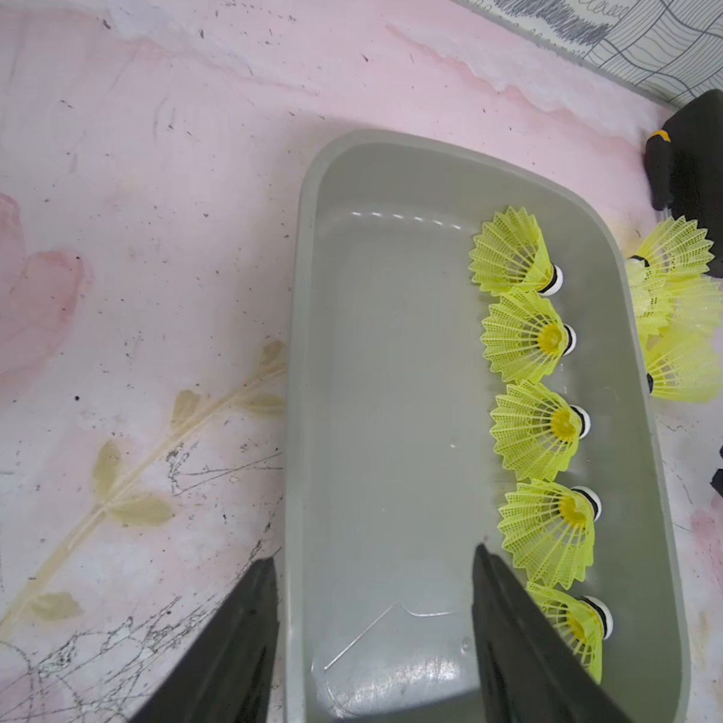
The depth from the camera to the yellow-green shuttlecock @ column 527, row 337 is 31 centimetres.
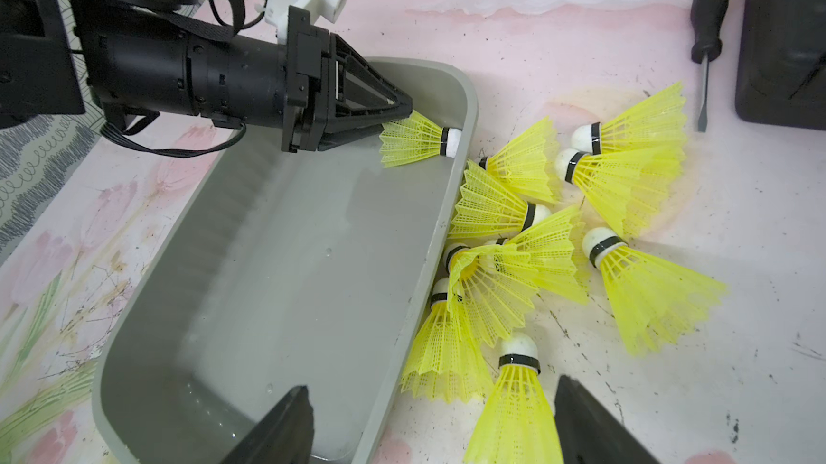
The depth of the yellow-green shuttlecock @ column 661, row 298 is 18 centimetres.
